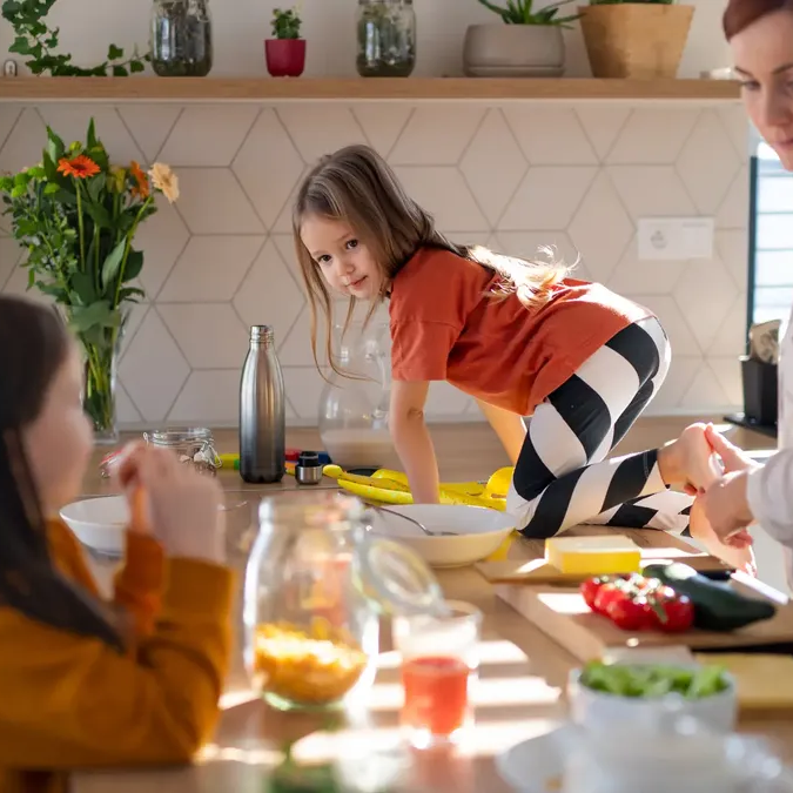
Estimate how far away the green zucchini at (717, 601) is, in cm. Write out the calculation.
Opposite edges: (644, 566), (766, 619)
Real size ≈ 12.3 cm
Size in pixels = √((766 − 644)² + (619 − 566)²) = 133 px
Focal length ≈ 1400 px
Depth = focal length × real size / size in pixels = 1400 × 12.3 / 133 = 129.5 cm
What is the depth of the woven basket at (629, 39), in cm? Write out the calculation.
Opposite edges: (579, 23), (691, 23)
Real size ≈ 22.7 cm
Size in pixels = 691 − 579 = 112 px
Depth = focal length × real size / size in pixels = 1400 × 22.7 / 112 = 283.8 cm
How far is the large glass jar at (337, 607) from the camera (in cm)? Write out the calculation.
Opposite edges: (332, 493), (332, 709)
Real size ≈ 17.9 cm
Size in pixels = 709 − 493 = 216 px
Depth = focal length × real size / size in pixels = 1400 × 17.9 / 216 = 116.0 cm
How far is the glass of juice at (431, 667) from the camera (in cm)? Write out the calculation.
Opposite edges: (445, 603), (455, 736)
Real size ≈ 10.5 cm
Size in pixels = √((455 − 445)² + (736 − 603)²) = 133 px
Depth = focal length × real size / size in pixels = 1400 × 10.5 / 133 = 110.5 cm
